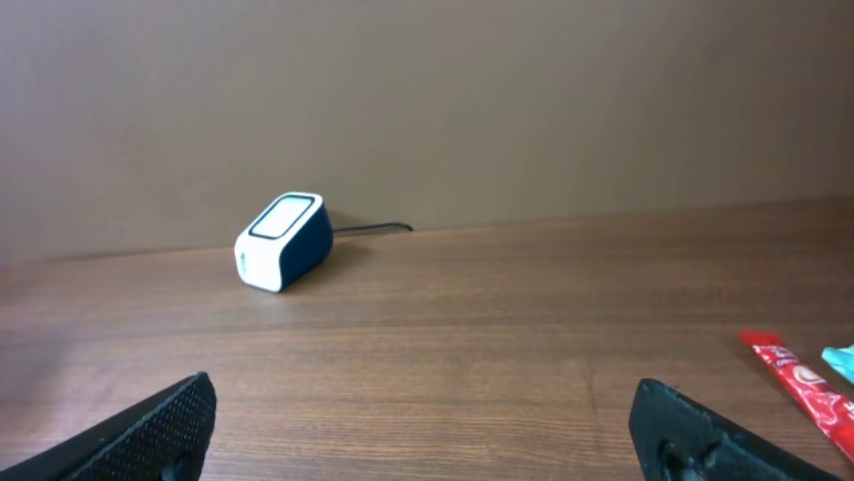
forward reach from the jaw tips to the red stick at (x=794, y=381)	16cm
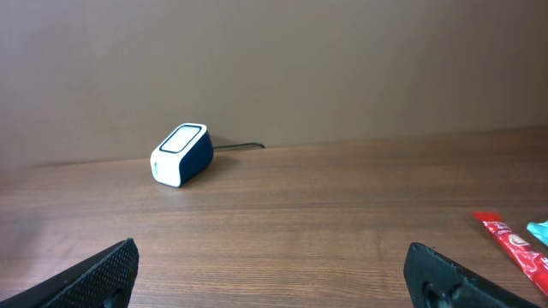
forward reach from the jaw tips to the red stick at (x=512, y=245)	16cm
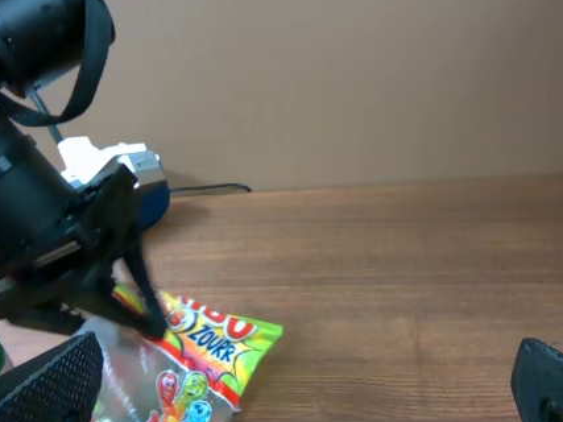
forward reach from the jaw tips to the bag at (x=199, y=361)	15cm
